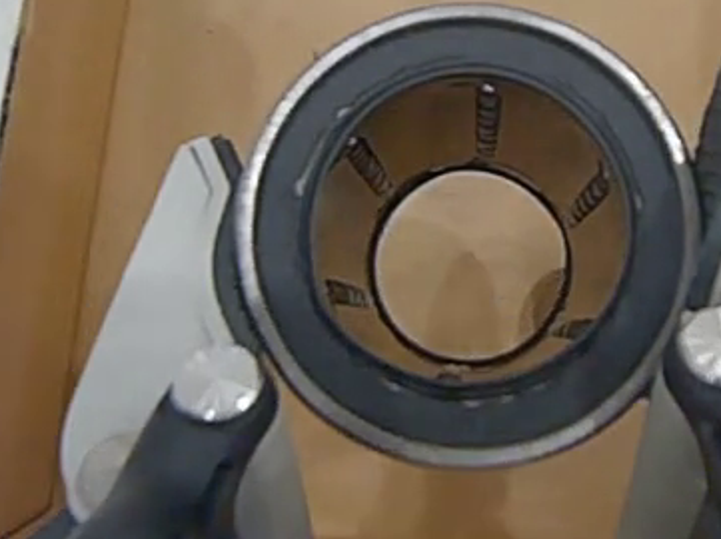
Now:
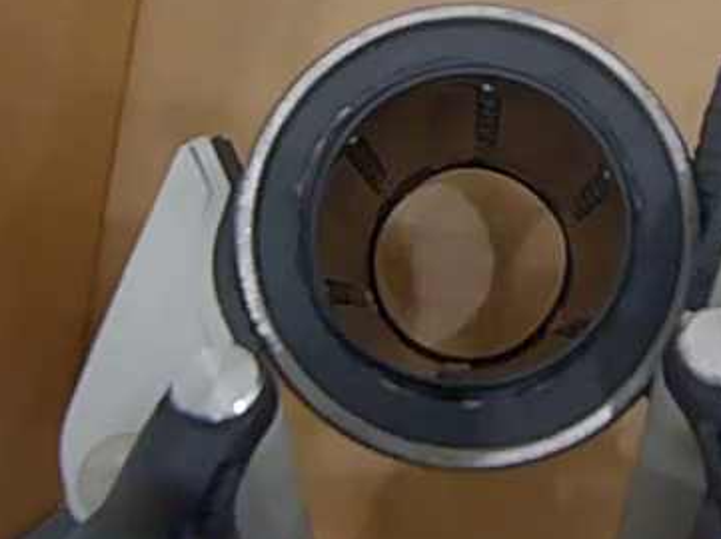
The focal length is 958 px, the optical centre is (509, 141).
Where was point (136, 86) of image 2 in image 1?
[107, 174]
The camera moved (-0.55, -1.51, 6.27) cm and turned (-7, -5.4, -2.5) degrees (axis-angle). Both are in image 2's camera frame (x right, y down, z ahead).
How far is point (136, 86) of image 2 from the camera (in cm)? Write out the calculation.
In image 1: (107, 174)
Lens distortion: small
With the camera's turn undone = (107, 174) rotated by (7, 5.4, 2.5) degrees = (210, 42)
Disparity in x = 210 - 136 = 74 px
Pixels from centre = 210 - 509 = -299 px
Depth = (focal length * move right - pixels from centre * move ahead) / disparity = (958 * (-0.55) - (-299) * 6.27) / 74 = (-526.9 - (-1874.73)) / 74 = 1347.83 / 74 = 18.2 cm
